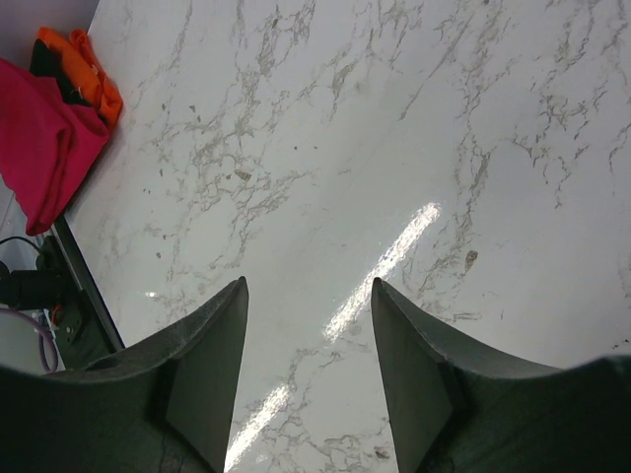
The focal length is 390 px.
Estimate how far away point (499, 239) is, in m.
0.255
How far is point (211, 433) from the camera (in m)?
0.097
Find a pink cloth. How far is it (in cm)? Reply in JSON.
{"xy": [51, 138], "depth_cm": 52.7}
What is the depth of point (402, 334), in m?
0.101
